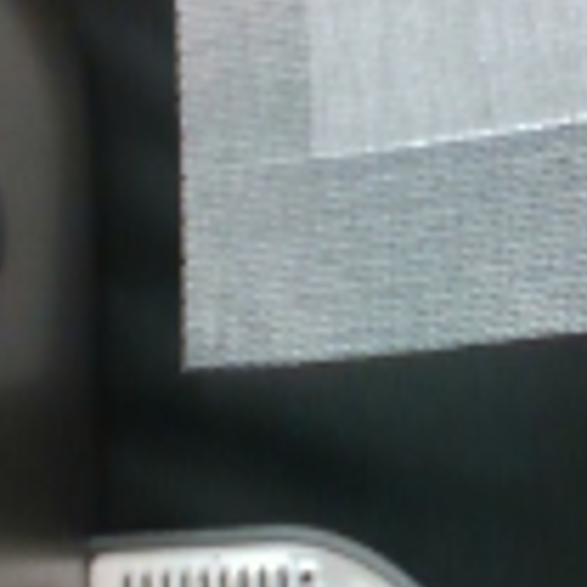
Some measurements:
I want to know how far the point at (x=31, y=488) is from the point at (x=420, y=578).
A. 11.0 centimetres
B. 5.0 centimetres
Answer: A
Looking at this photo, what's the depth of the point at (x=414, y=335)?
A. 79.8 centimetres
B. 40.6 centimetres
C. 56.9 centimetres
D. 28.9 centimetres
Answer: B
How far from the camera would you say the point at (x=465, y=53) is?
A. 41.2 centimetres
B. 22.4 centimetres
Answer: A
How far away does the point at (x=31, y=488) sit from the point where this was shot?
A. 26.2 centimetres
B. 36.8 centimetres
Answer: B
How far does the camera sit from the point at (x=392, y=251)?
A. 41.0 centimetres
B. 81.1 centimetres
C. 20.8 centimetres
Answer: A
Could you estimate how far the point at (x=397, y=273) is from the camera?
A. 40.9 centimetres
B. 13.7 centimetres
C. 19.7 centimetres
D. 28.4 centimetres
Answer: A
